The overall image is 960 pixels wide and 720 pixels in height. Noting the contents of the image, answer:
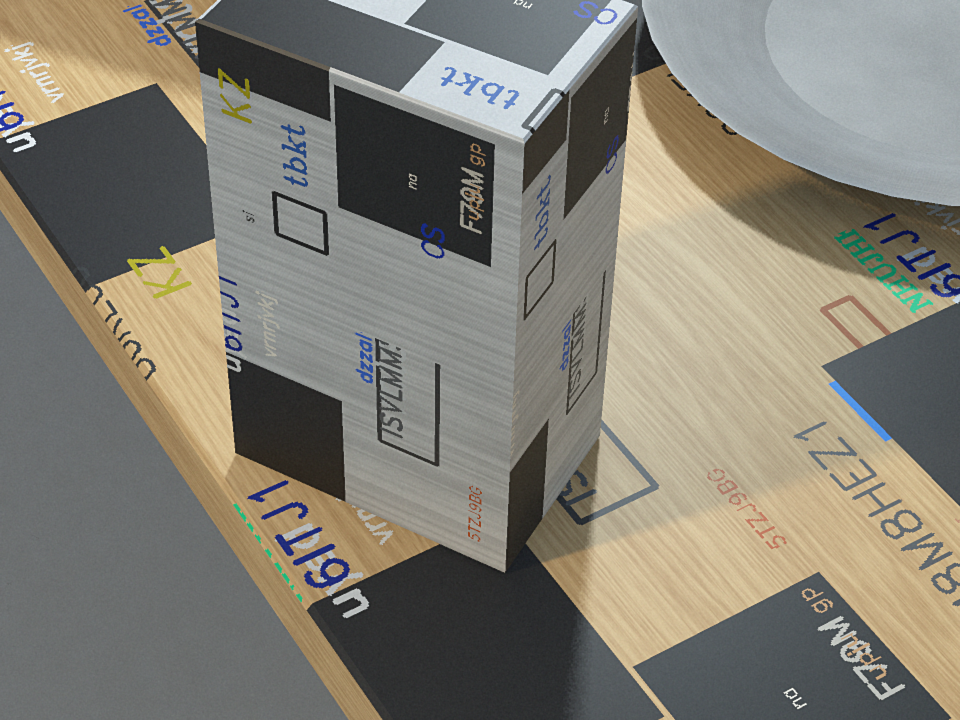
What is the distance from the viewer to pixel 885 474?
0.677m

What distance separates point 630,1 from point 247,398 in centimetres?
27.3

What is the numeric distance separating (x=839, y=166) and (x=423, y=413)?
210mm

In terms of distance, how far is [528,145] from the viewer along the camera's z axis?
52.9 cm

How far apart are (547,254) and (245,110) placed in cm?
8.8

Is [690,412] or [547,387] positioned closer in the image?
[547,387]

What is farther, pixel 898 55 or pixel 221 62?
pixel 898 55

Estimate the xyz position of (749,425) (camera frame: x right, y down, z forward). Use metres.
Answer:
(0.086, 0.021, 0.690)

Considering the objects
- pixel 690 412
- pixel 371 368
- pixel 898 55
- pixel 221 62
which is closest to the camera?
pixel 221 62

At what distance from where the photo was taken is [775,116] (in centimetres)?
77.7

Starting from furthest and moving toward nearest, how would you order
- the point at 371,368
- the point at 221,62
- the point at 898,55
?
the point at 898,55 → the point at 371,368 → the point at 221,62

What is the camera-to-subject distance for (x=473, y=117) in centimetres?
53.1

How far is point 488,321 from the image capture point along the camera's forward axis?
22.65 inches

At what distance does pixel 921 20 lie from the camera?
2.727 feet

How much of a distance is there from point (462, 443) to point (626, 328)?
121 millimetres

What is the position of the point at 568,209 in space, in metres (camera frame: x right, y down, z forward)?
(0.023, -0.040, 0.574)

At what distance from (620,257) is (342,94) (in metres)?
0.215

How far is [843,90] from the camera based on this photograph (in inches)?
31.54

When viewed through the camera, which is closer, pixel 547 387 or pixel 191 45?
pixel 547 387

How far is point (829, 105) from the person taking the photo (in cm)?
79.5

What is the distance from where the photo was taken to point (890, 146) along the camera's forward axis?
77.8cm

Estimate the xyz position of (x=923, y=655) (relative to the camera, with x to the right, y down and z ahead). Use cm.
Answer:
(12.8, 8.6, 62.9)

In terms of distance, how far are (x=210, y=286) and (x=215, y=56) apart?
0.178 metres
